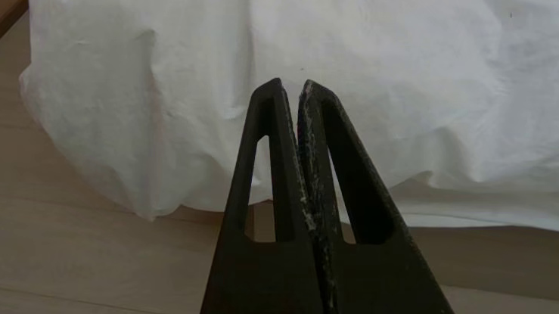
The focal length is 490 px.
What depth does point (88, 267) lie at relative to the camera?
93.0 cm

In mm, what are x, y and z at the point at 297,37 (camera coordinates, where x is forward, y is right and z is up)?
(466, 17, 116)

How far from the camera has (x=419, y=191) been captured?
544 millimetres

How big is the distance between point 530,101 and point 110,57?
426mm

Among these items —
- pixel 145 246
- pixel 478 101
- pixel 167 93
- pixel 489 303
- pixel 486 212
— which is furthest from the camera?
pixel 145 246

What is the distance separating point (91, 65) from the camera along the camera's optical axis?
0.532m

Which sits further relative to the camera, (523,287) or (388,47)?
(523,287)

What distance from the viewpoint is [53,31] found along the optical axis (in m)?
0.539

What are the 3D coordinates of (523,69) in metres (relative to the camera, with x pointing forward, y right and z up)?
(0.454, 0.226, 0.082)

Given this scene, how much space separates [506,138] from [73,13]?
18.38 inches

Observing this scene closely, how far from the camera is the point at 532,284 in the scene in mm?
872

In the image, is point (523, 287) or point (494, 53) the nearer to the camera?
point (494, 53)

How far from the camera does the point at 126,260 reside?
36.97 inches

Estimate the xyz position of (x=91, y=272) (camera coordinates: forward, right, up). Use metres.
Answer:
(0.924, -0.356, -0.215)

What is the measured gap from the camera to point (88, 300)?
893 millimetres

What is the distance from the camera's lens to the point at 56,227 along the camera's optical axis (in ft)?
3.207

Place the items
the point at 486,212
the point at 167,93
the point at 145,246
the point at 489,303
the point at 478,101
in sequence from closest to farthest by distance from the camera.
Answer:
1. the point at 478,101
2. the point at 167,93
3. the point at 486,212
4. the point at 489,303
5. the point at 145,246

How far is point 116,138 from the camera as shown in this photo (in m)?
0.579

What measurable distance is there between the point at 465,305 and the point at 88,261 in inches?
27.02

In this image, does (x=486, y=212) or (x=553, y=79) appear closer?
(x=553, y=79)

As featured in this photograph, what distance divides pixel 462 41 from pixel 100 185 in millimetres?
487

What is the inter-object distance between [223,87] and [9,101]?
94.0 cm

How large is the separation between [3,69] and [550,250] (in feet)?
4.415
